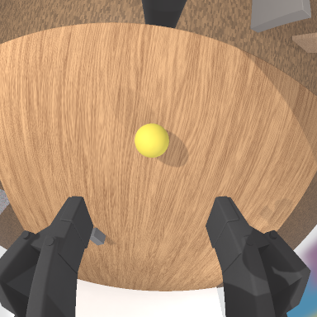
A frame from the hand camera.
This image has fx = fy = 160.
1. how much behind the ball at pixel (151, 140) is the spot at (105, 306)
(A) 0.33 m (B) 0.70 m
A
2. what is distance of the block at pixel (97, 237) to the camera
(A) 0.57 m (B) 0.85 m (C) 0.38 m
C
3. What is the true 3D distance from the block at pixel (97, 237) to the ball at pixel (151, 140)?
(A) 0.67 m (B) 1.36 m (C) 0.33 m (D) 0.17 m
C
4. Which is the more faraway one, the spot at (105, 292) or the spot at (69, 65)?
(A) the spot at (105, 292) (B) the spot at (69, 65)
A
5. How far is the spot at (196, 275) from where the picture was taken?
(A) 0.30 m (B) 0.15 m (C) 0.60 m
C
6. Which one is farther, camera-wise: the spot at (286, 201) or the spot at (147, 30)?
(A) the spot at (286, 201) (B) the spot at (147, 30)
A
